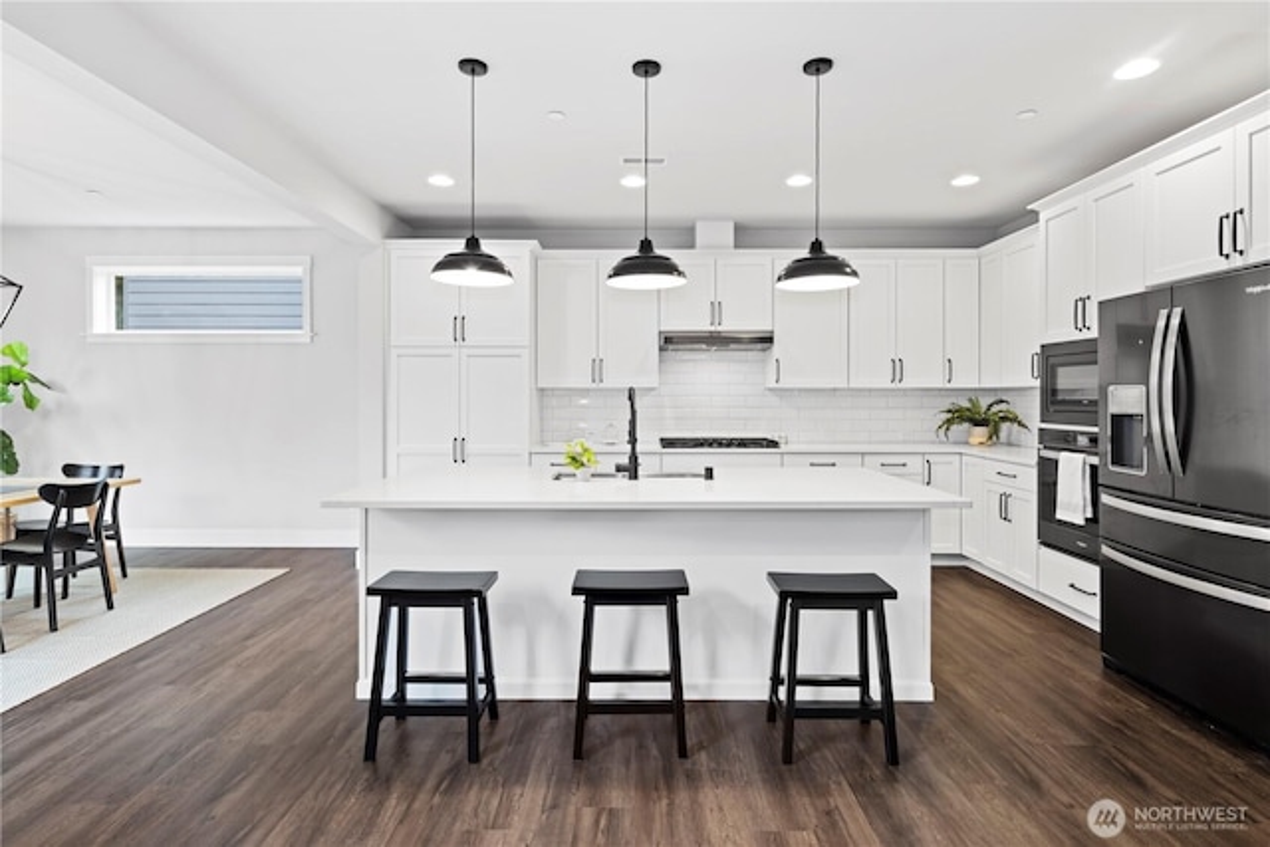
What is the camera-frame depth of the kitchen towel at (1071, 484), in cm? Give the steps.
Edge pixels: (1076, 452), (1073, 524)
Physical size across the line of sight ≈ 38.3 cm
Size in pixels = √((1076 − 1073)² + (524 − 452)²) = 72 px
Focal length ≈ 720 px
Depth = focal length × physical size ÷ size in pixels = 720 × 38.3 ÷ 72 = 383.0 cm
